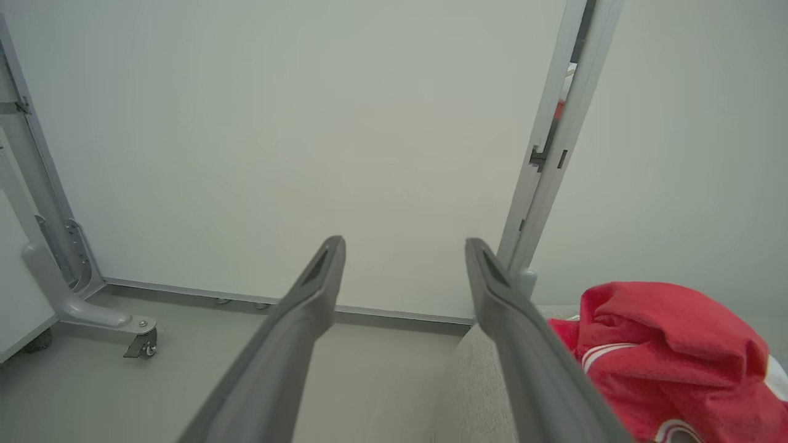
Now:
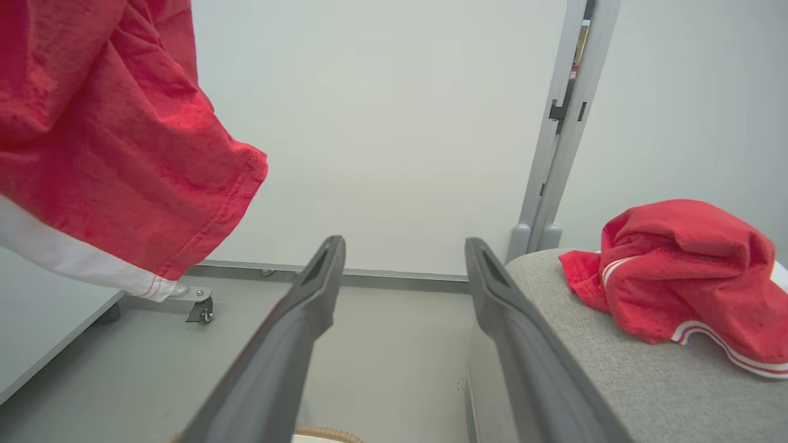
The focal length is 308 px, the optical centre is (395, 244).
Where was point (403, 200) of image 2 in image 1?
[374, 235]
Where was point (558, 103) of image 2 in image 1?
[538, 149]
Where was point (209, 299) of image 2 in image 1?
[153, 330]
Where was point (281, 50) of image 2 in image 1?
[249, 70]
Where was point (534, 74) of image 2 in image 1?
[515, 119]
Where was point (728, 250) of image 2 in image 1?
[723, 357]
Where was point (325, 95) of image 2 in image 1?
[295, 121]
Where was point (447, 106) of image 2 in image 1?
[425, 144]
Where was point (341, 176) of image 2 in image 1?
[308, 206]
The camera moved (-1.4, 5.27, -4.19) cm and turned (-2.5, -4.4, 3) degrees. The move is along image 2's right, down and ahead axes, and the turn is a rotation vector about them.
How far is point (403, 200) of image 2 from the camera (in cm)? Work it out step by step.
In image 1: (374, 235)
Lens distortion: small
With the camera's turn undone = (374, 235) rotated by (2.5, 4.4, -3) degrees = (397, 222)
Parallax in y = 222 - 200 = 22 px
Pixels from centre = 222 - 244 = -22 px
Depth = (focal length * move down - pixels from centre * move ahead) / parallax = (308 * 5.27 - (-22) * (-4.19)) / 22 = (1623.16 - 92.18) / 22 = 1530.98 / 22 = 69.6 cm
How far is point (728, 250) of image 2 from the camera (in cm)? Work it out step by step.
In image 1: (723, 357)
Lens distortion: too large to triangulate
Estimated depth ≈ 22.5 cm
